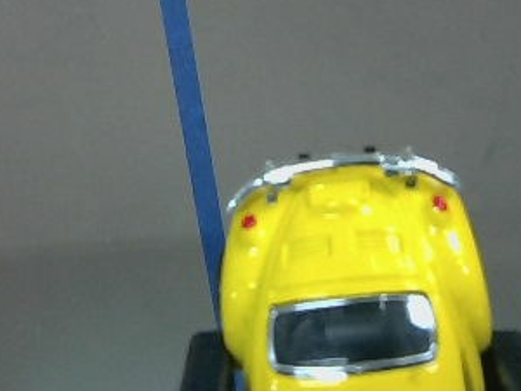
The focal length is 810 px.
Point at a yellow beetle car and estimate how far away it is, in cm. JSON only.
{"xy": [353, 284], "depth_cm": 12.8}
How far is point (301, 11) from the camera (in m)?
0.307
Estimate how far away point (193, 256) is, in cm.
33.4
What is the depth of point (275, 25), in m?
0.309
